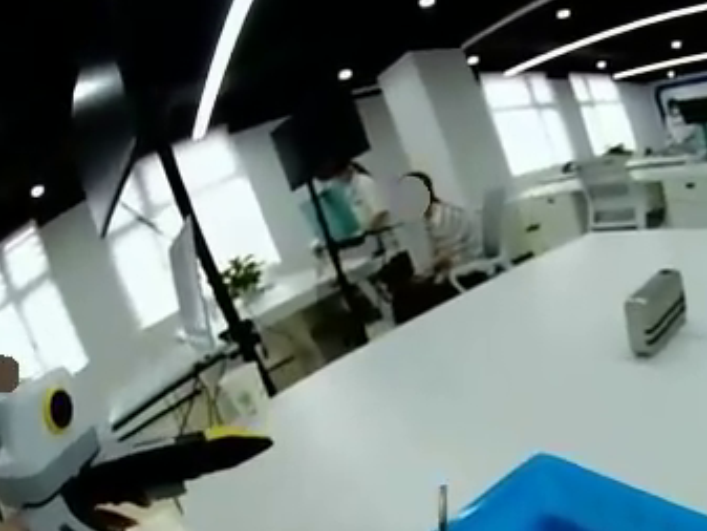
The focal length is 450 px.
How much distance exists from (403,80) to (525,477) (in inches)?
168.71

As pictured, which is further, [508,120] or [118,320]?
[508,120]

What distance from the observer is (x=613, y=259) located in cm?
81.0

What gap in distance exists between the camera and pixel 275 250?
454.1 cm

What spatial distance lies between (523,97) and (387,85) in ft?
7.71

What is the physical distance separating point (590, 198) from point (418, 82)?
1966mm

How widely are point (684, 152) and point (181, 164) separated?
224.94 inches

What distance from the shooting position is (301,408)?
0.65 m

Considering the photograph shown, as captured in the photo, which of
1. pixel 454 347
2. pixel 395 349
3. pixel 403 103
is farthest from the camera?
pixel 403 103

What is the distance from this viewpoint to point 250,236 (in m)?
4.45

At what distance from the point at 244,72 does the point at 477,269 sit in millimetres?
2929

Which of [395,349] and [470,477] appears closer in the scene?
[470,477]

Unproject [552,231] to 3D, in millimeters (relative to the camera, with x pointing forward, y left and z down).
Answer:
(3234, -1526, -322)

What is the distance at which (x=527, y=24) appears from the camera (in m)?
4.07

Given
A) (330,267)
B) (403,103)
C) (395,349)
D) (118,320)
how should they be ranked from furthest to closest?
(403,103) → (118,320) → (330,267) → (395,349)

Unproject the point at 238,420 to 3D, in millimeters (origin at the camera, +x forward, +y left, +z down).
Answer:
(721, 208, 257)

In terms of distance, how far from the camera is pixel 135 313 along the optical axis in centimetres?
384.5

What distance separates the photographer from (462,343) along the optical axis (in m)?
0.65

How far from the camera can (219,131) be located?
438.0cm

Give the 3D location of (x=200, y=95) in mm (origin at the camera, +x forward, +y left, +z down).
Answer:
(3754, 1441, -1639)

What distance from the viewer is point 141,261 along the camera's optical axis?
392.0 centimetres

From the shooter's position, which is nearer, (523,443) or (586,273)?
(523,443)

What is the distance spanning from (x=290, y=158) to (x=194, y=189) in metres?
2.53
